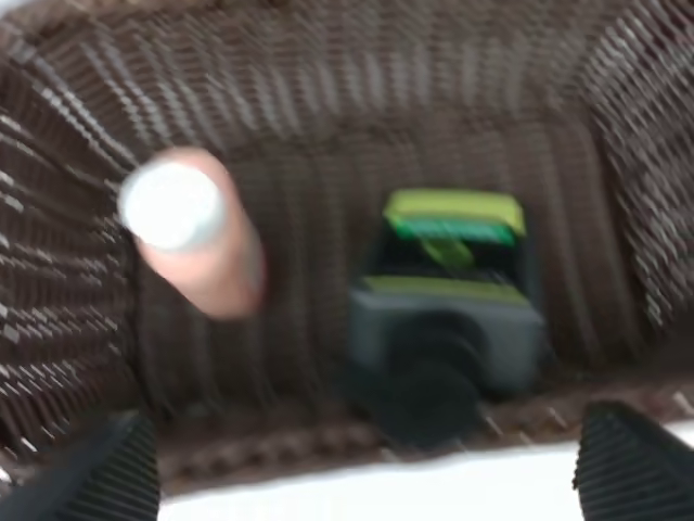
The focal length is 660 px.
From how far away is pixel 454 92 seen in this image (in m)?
0.350

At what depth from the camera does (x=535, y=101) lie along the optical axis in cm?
35.7

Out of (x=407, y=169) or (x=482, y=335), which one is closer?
(x=482, y=335)

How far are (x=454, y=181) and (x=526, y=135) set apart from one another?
0.047 metres

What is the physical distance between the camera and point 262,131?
0.358 meters

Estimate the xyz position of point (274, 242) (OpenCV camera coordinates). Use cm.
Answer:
(-4.1, -1.1, 34.4)

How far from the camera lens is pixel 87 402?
290 mm

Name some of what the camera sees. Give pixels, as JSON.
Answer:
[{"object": "dark pump bottle", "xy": [444, 335]}]

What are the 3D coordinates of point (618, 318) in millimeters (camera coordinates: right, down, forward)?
(132, 27, 328)

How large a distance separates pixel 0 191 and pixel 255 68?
129 mm

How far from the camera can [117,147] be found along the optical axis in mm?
344

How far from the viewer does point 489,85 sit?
1.141ft

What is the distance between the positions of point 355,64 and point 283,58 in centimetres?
3.6

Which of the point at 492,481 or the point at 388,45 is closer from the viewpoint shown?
the point at 492,481

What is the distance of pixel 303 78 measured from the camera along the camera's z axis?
0.334 m

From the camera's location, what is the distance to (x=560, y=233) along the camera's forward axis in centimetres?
34.2

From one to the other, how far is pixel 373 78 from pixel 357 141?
3.6cm

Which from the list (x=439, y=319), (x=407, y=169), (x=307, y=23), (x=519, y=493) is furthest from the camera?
(x=407, y=169)
